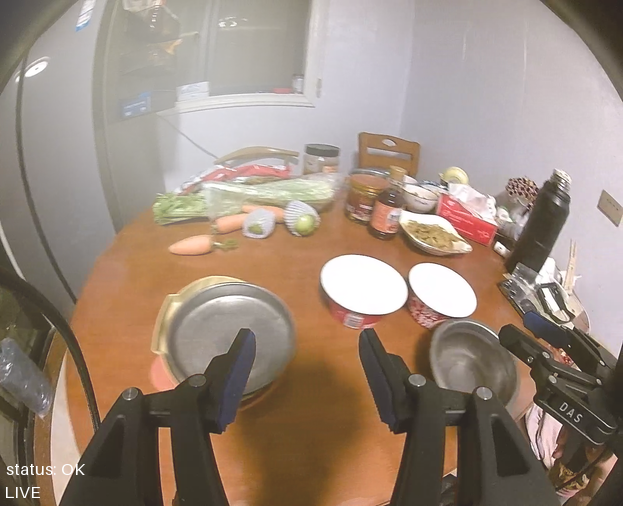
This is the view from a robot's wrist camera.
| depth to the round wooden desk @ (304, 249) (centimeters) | 42.9 |
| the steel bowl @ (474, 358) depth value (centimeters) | 26.1 |
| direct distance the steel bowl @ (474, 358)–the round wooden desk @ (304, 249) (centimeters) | 33.4 |
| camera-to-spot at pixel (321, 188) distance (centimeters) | 49.4 |
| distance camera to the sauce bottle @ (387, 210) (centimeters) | 43.9 |
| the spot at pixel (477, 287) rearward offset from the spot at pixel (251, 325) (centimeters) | 13.5 |
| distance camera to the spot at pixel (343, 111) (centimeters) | 121.8 |
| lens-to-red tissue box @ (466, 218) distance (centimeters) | 51.6 |
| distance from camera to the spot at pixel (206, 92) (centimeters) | 95.1 |
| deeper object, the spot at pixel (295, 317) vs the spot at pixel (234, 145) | spot at pixel (234, 145) |
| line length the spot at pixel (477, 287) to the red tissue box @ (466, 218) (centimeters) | 22.3 |
